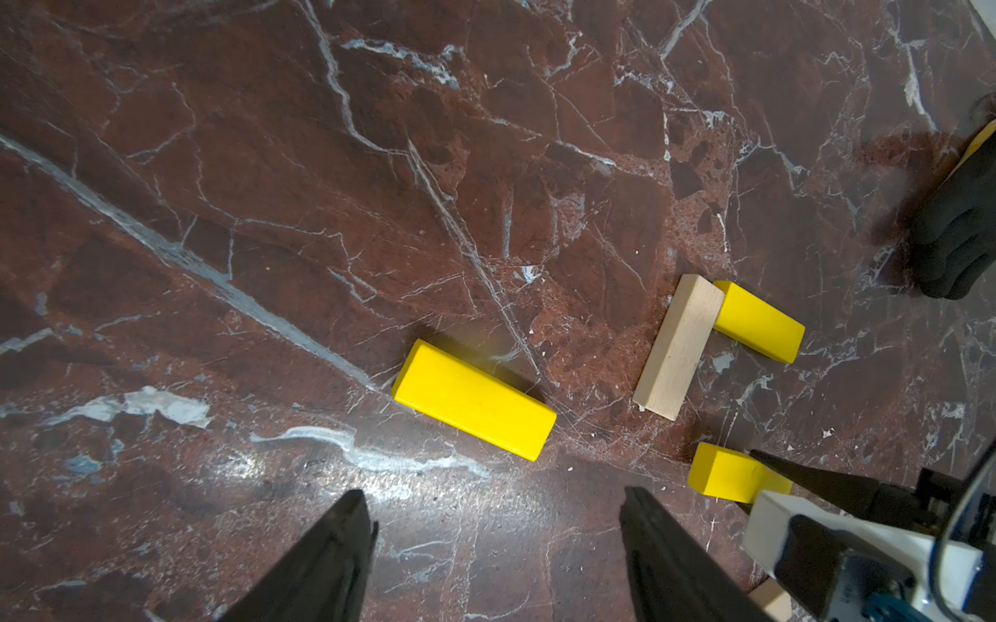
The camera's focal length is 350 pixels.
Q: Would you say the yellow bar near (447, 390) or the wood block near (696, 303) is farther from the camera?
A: wood block
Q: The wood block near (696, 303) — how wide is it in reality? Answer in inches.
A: 1.3
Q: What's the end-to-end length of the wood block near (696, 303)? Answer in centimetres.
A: 8.9
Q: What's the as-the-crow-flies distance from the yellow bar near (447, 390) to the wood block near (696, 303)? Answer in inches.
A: 6.8
